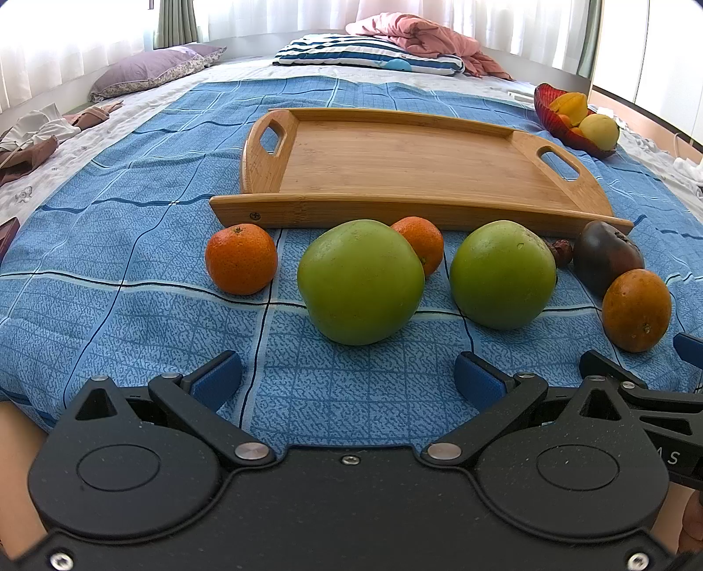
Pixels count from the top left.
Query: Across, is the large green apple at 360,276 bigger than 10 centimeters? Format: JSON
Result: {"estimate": false}
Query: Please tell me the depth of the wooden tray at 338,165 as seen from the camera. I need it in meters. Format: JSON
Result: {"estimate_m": 0.296}
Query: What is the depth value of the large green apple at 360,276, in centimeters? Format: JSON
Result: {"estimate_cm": 13.1}
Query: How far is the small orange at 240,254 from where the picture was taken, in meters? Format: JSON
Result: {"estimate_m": 0.163}
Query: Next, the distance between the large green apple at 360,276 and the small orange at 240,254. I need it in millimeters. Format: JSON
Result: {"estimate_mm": 69}
